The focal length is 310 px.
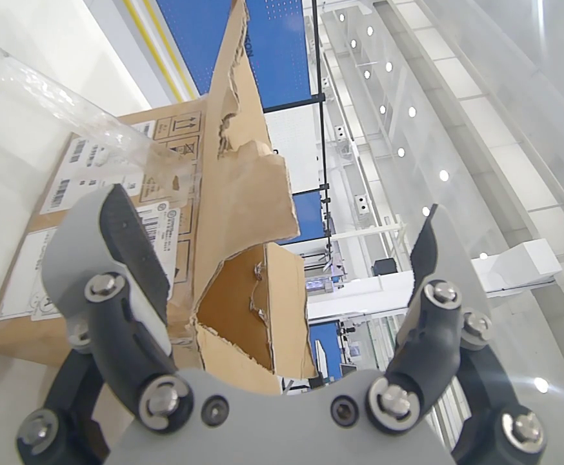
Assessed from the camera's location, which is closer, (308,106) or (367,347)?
(308,106)

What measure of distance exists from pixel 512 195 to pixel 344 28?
6.308 m

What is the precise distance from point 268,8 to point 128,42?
947 mm

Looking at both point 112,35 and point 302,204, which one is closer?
point 112,35

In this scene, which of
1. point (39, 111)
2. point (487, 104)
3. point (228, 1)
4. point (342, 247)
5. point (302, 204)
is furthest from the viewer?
point (342, 247)

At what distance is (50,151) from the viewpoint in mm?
298

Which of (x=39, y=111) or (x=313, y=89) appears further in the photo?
(x=313, y=89)

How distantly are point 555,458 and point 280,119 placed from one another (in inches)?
250.87

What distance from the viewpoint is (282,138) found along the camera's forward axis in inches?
120.53

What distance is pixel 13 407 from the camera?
239 millimetres

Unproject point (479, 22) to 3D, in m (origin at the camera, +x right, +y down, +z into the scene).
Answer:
(3.664, -3.867, 5.114)

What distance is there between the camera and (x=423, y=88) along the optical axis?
6.224m

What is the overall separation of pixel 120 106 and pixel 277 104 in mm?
2436

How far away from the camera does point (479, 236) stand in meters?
5.569

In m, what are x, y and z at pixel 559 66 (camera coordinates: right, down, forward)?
(4.152, -2.447, 4.095)

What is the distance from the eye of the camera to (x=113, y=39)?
4.854ft

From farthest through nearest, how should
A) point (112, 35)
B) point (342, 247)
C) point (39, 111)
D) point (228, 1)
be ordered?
1. point (342, 247)
2. point (228, 1)
3. point (112, 35)
4. point (39, 111)

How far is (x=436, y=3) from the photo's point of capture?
5905 mm

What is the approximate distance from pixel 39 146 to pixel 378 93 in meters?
8.486

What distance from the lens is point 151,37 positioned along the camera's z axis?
191.6 cm

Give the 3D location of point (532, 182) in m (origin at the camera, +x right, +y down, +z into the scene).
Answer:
(3.989, -0.775, 4.714)

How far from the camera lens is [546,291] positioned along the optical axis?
4.646 meters

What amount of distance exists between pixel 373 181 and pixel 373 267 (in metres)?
2.032
